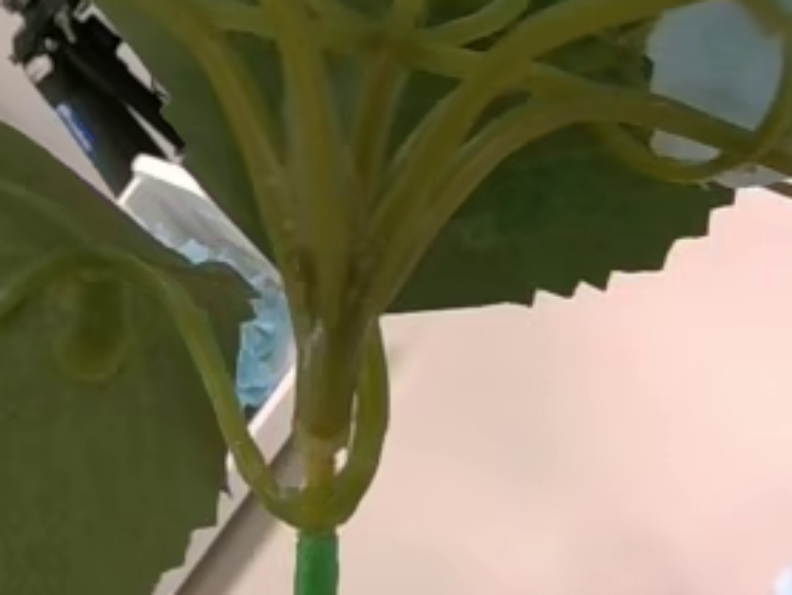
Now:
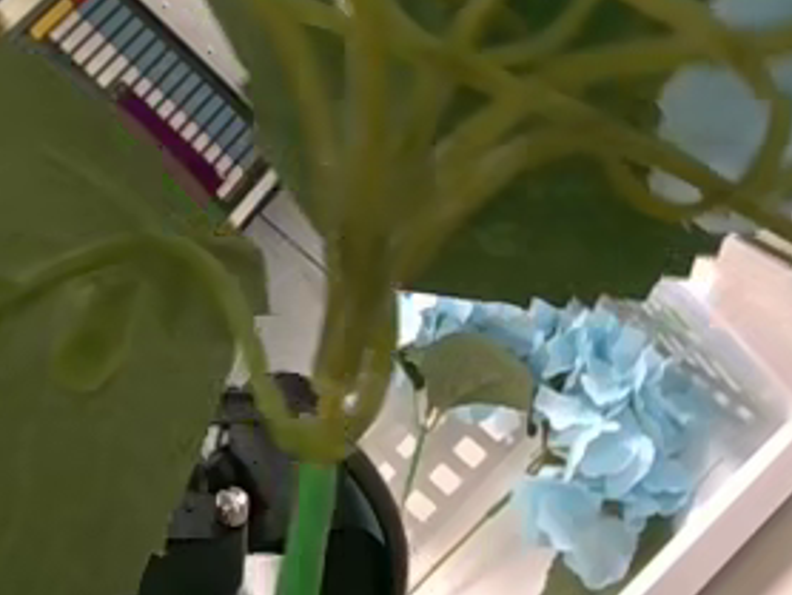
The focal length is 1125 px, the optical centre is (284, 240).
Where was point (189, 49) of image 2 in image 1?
out of view
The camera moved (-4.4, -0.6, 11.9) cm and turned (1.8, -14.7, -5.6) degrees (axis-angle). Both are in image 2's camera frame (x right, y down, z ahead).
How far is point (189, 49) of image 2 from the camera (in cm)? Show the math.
In image 1: out of view, so can't triangulate
Depth by eye: about 218.8 cm
